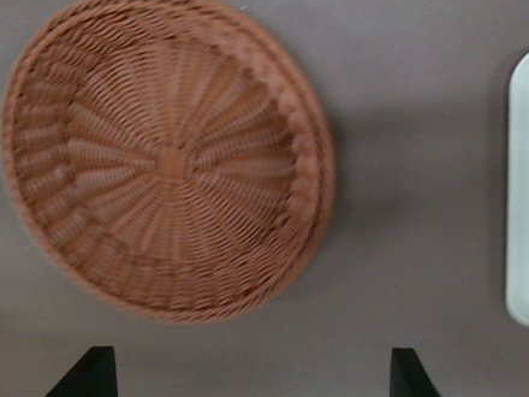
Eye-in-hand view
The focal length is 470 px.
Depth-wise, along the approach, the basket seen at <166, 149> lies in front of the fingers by 28cm.
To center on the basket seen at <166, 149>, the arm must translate left.
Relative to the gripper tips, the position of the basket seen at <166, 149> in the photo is higher.
